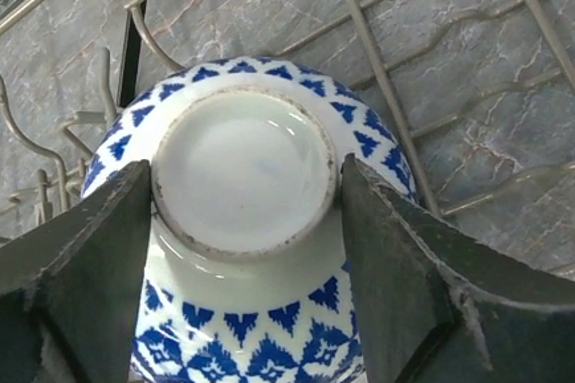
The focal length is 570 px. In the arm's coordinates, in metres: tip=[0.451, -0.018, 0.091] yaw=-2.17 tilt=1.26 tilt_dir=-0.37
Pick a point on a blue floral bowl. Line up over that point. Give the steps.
Blue floral bowl: pixel (245, 126)
Where the gripper would land: (246, 172)
Error right in the picture ≈ 0.003 m
Error up in the picture ≈ 0.010 m
Picture right, in the arm's axes = (cos(yaw), sin(yaw)) = (cos(-2.17), sin(-2.17)) = (-0.564, -0.826)
Picture up, in the arm's axes = (-sin(yaw), cos(yaw)) = (0.826, -0.564)
Move = error right × picture right + error up × picture up = 0.003 × (-0.564, -0.826) + 0.010 × (0.826, -0.564) = (0.007, -0.008) m
New position = tip + move = (0.451, -0.018) + (0.007, -0.008) = (0.458, -0.026) m
Distance to move = √(0.007² + (-0.008)²) = 0.011 m
Lined up before the move (within 0.02 m)? 0.011 < 0.02, so yes
